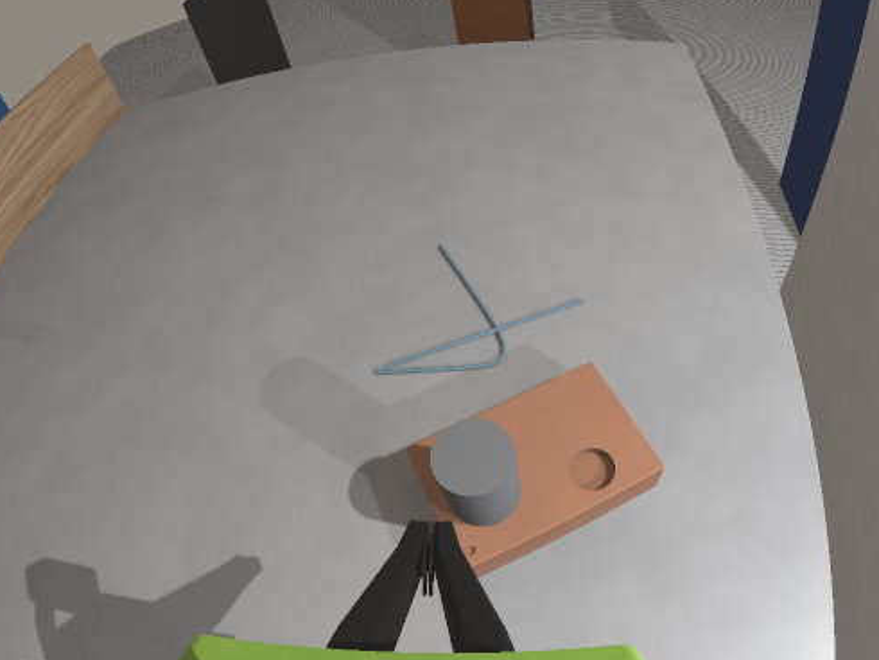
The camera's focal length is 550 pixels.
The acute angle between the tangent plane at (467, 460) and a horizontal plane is 0°.
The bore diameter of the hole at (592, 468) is 2.8 cm.
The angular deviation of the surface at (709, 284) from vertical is 90°.
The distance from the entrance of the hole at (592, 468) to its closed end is 0.7 cm.
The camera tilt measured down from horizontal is 51°.
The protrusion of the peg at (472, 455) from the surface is 5.2 cm.
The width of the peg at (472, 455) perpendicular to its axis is 4.5 cm.
